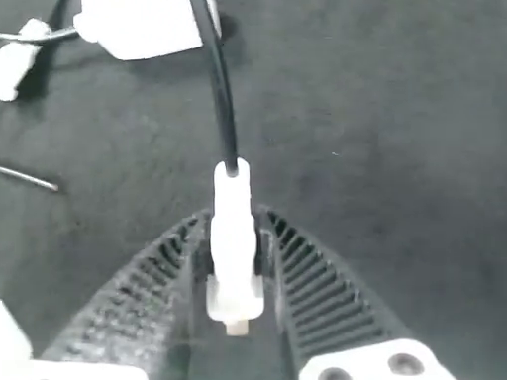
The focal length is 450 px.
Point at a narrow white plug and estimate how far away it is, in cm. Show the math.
Position in the image: (235, 289)
Edge pixels: (226, 171), (237, 335)
Span in the image = √((237 − 226)² + (335 − 171)²) = 164 px
Real span ≈ 4.7 cm
Distance from the camera = focal length × real span / span in the image = 450 × 4.7 / 164 = 12.9 cm
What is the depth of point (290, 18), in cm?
20.3
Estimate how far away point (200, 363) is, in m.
0.175
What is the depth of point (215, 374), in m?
0.173
